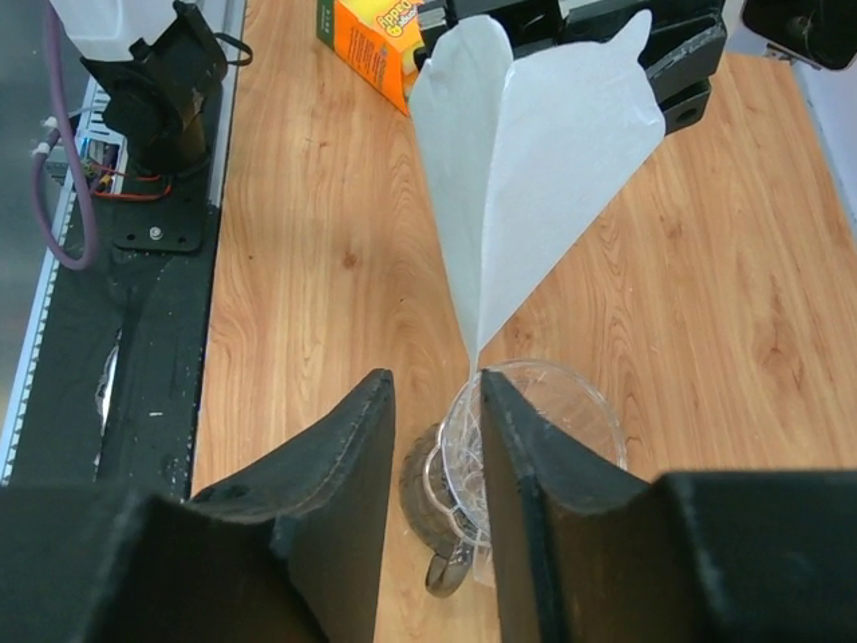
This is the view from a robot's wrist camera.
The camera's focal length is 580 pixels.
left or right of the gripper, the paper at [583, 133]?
In this image, the paper at [583, 133] sits on the gripper's right.

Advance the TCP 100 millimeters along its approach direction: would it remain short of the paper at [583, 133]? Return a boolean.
False

